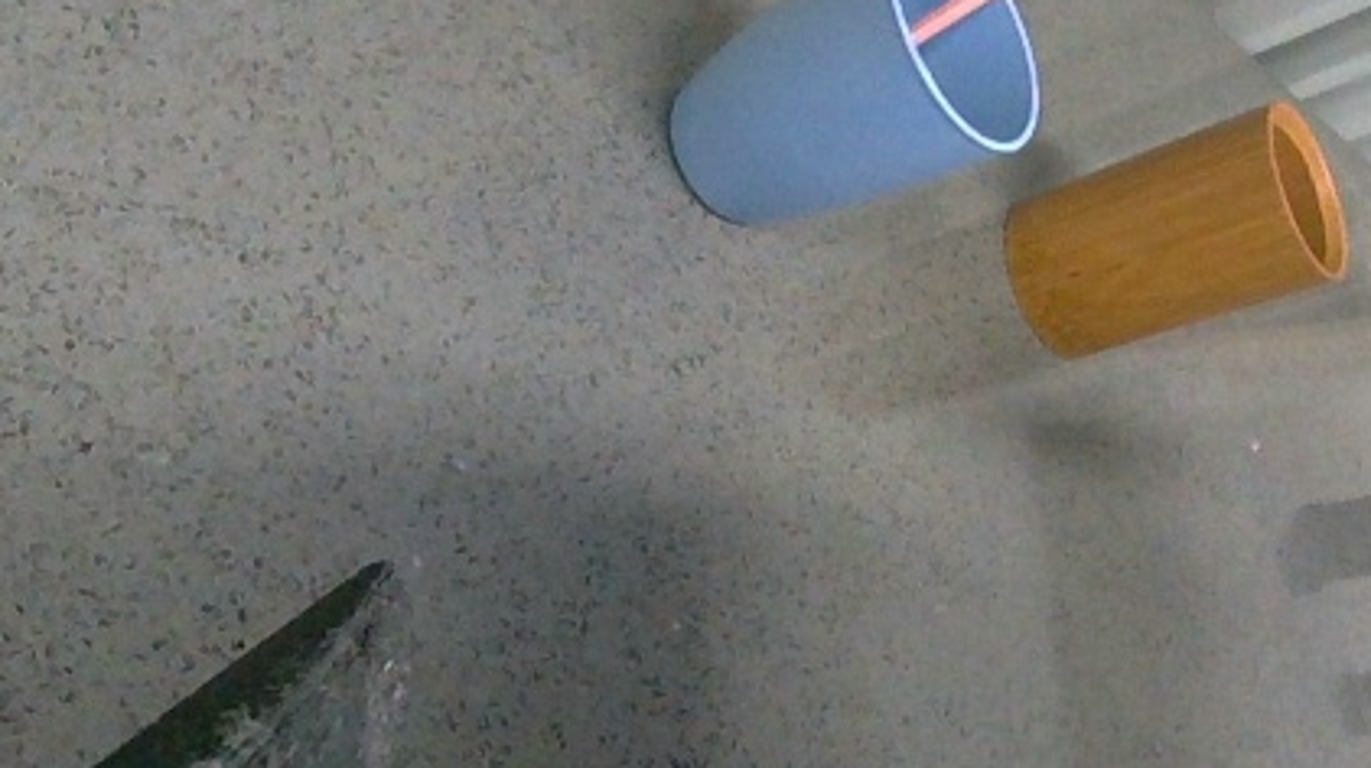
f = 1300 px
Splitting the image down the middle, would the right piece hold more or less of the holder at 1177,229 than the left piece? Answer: more
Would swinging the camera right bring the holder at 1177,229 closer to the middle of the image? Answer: yes
